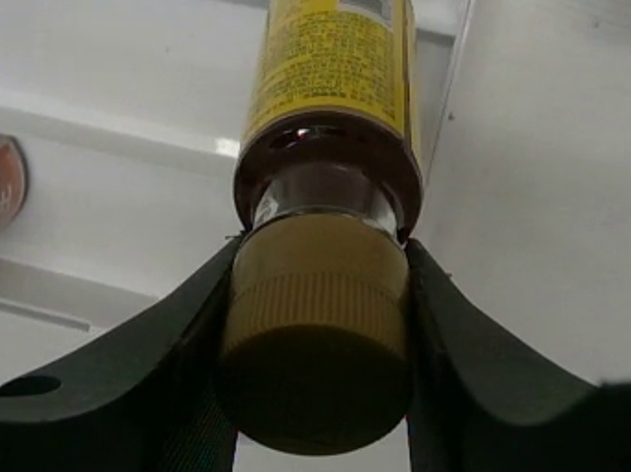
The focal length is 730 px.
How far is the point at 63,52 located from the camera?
334 millimetres

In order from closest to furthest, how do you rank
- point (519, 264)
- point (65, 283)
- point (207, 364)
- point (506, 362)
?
point (506, 362)
point (207, 364)
point (519, 264)
point (65, 283)

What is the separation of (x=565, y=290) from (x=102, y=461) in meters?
0.308

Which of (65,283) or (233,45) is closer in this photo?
(233,45)

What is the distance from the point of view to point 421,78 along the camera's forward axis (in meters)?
0.311

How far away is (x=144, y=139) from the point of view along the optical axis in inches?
13.48

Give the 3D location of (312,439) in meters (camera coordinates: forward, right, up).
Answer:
(0.112, 0.000, -0.031)

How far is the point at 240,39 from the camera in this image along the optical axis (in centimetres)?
31.8

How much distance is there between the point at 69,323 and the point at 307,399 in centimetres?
26.4

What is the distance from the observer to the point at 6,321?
399 millimetres

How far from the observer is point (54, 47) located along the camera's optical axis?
0.334 meters

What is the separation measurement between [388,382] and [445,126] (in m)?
0.222

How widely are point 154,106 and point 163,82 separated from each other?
12 millimetres

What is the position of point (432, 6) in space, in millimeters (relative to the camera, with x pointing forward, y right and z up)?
(298, 50, 98)

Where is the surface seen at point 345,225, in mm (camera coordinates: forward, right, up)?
(114, 5, 2)

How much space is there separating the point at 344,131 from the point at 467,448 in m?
0.080

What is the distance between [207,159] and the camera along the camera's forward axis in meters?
0.340

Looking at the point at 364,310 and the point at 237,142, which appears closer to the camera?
the point at 364,310

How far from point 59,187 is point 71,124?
0.033m

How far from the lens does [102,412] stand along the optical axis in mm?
66

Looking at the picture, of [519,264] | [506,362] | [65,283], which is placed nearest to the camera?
[506,362]

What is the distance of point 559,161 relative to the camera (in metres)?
0.319
